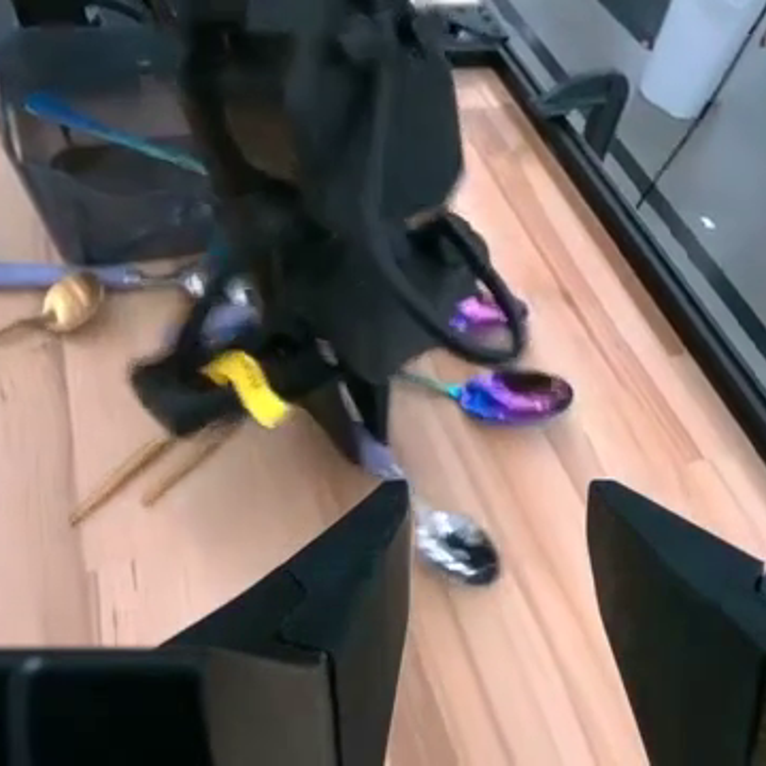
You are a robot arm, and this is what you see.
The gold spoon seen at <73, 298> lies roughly 371 millimeters from the fingertips.
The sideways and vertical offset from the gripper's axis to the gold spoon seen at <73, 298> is 226 millimeters to the left and 36 millimeters down.
